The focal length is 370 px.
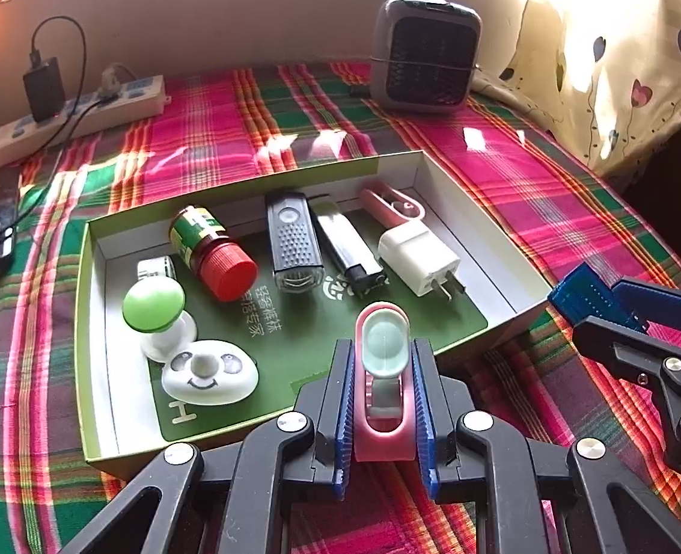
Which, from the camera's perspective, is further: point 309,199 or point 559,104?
point 559,104

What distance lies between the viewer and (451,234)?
25.5 cm

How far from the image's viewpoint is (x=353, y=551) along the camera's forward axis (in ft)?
0.421

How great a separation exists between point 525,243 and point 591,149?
36.4 cm

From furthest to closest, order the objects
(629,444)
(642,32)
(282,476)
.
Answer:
(642,32), (629,444), (282,476)

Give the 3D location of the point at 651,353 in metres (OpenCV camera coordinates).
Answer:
(0.113, 0.031, 0.100)

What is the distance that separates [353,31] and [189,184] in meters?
0.369

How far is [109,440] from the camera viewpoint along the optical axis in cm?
13.5

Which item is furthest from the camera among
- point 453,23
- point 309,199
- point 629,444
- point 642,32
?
point 642,32

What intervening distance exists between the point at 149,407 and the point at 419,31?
39.2cm

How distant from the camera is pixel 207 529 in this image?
0.066 meters

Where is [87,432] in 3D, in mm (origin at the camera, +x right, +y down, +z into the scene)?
(-106, 65, 117)

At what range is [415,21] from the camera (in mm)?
306

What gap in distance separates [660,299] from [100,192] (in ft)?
1.249

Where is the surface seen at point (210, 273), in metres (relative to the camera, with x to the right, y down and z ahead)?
(-0.069, -0.001, 0.188)

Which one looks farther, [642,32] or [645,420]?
[642,32]

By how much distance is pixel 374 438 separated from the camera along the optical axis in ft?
0.326

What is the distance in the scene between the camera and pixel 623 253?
0.862ft

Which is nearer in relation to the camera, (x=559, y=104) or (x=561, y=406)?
(x=561, y=406)

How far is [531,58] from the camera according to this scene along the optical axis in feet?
1.605

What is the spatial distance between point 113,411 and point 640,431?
0.298 metres

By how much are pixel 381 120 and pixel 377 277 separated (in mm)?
224

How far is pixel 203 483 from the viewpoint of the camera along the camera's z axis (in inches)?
2.69
